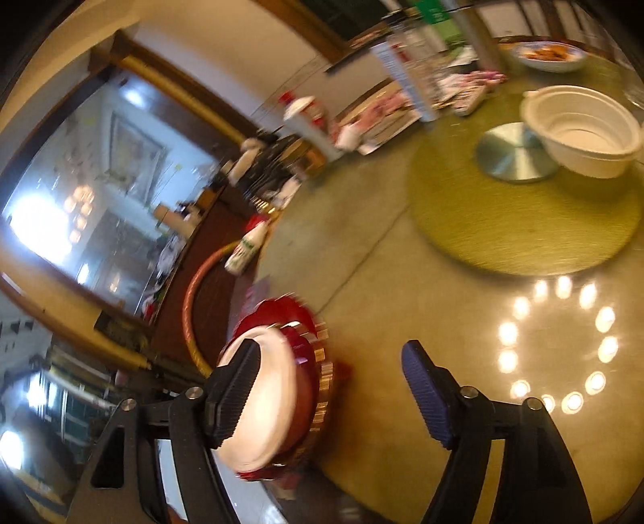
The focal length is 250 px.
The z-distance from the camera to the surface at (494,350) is 0.170 m.
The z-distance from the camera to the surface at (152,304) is 1.037 m.
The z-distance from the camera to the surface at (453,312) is 0.214 m.
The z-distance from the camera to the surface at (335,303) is 0.330 m.
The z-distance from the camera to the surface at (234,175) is 0.647 m.
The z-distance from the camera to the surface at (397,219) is 0.323 m.
